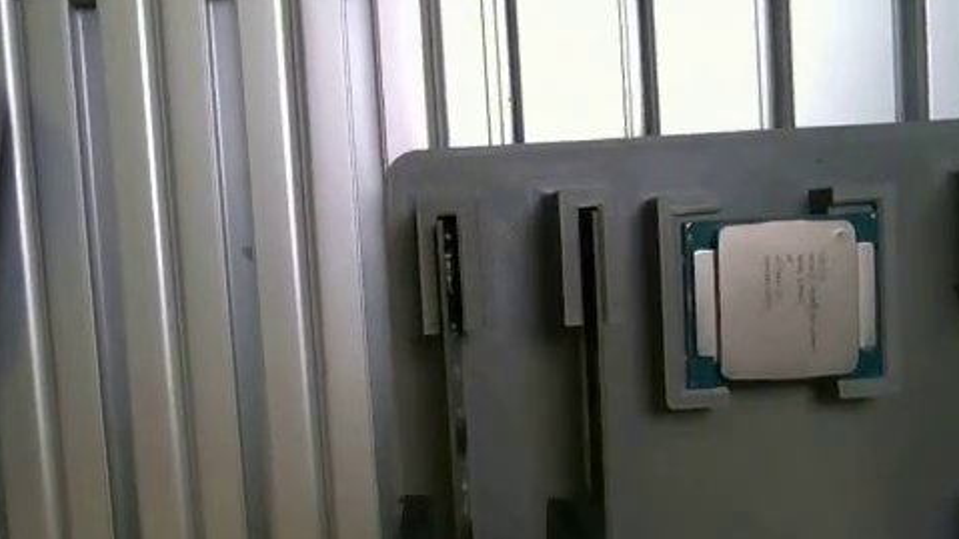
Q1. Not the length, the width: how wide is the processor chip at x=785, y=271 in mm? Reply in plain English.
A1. I'd estimate 38 millimetres.

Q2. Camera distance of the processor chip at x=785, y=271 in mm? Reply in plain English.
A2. It's roughly 210 millimetres from the lens.

